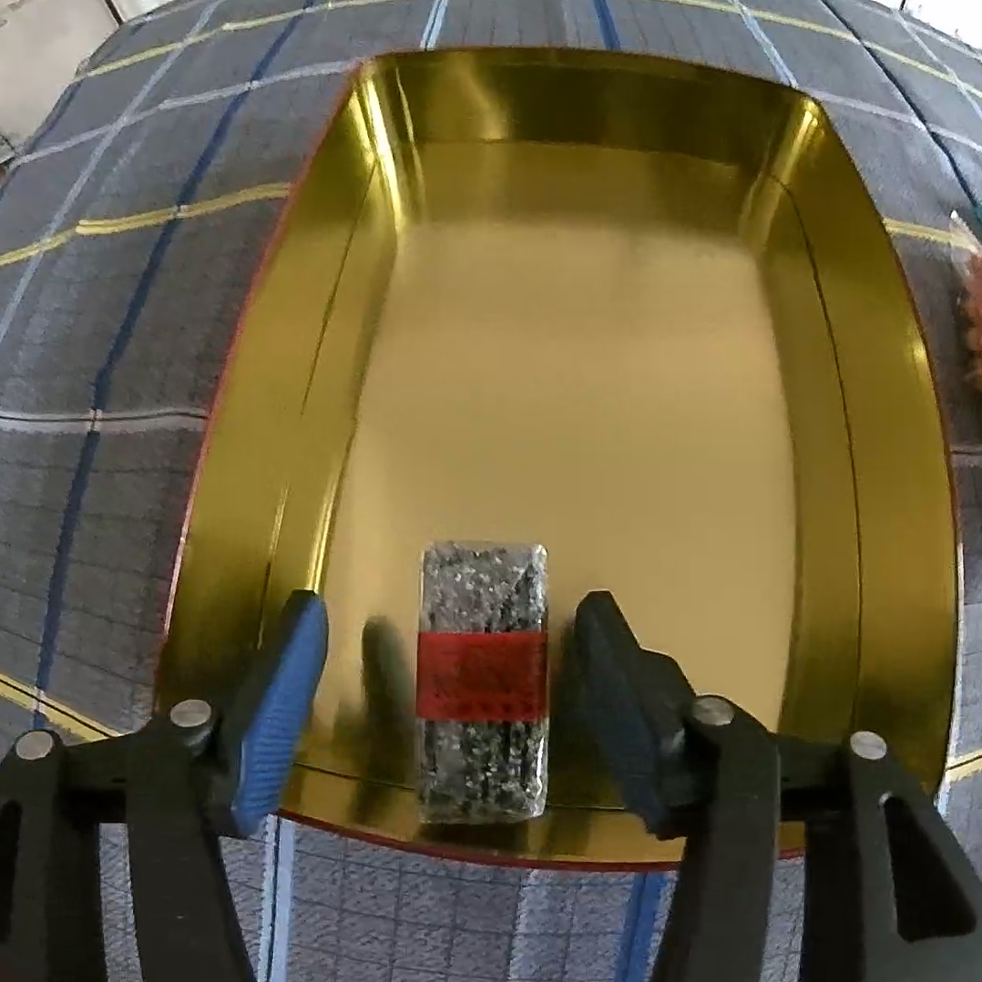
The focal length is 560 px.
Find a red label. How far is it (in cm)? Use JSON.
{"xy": [471, 677], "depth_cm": 10.6}
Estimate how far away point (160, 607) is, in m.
0.155
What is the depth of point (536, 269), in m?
0.183
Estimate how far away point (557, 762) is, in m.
0.129
